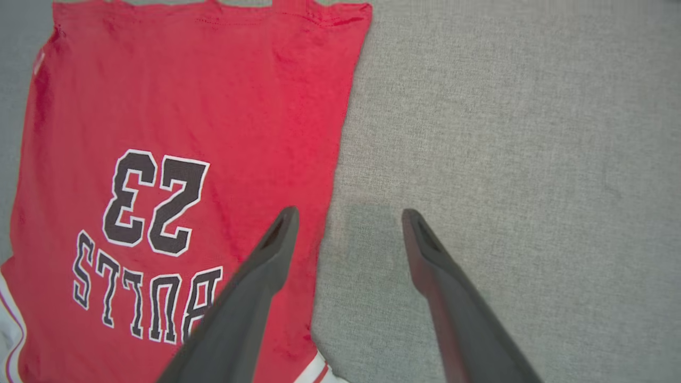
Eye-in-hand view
The distance from the spot at <467, 326> to the grey worktop at <506, 133> is 178 mm.
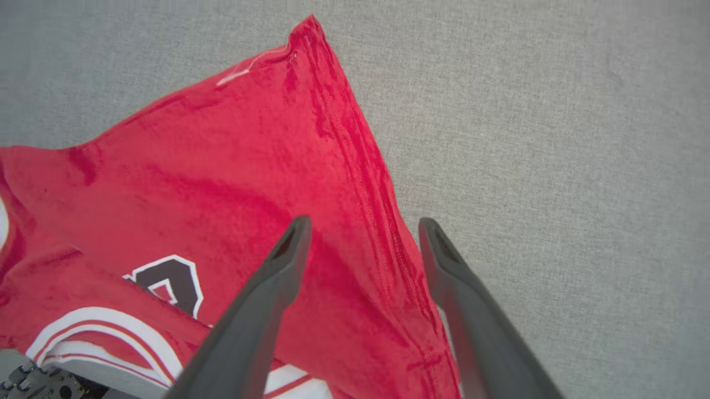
The distance from the spot at <607, 251> to the garment at <249, 167> is 267 mm.
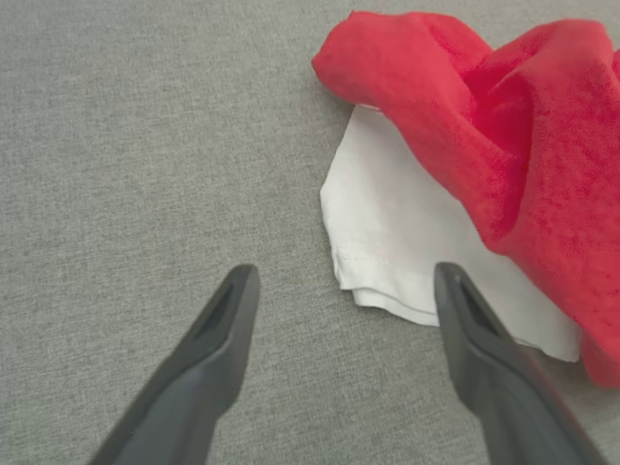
The distance from the red garment at <595, 173> to the spot at <132, 84> is 219 mm.
